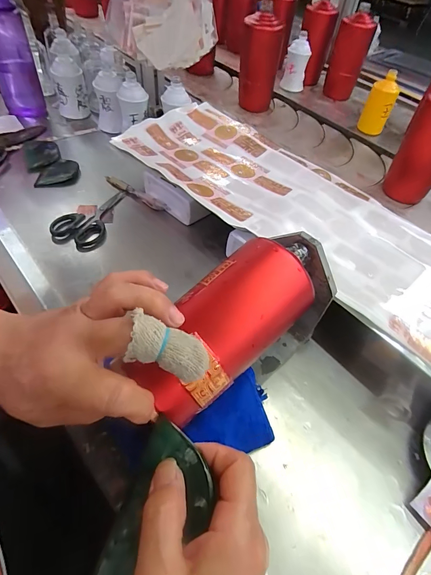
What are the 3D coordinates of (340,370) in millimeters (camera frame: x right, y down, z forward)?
(148, 94, 369)

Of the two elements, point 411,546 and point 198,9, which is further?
point 198,9

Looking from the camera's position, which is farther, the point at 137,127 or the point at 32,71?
the point at 32,71

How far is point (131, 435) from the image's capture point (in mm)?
293

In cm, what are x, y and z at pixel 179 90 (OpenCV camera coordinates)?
(-6.5, -37.2, 57.3)

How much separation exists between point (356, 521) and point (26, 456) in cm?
36.7

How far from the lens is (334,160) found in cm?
60.4

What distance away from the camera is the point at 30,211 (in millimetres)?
495

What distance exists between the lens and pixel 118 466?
0.914 ft

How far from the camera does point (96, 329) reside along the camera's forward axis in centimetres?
19.9

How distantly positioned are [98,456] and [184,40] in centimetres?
60.1

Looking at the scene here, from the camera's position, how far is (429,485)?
0.282 meters

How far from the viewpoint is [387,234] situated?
17.21 inches

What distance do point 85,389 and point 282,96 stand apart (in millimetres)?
806

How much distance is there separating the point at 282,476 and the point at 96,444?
0.165 metres

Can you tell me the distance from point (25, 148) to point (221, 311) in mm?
529

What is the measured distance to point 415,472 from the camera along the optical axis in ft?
1.002

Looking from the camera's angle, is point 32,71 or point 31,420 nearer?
point 31,420

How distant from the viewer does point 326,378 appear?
358 millimetres

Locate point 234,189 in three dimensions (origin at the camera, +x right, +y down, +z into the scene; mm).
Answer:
(31, -152, 472)

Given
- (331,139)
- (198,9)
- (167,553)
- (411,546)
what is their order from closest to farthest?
(167,553), (411,546), (198,9), (331,139)

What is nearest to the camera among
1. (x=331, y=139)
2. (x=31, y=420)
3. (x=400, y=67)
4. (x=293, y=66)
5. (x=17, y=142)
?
(x=31, y=420)

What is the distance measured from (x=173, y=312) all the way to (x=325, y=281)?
0.173 metres
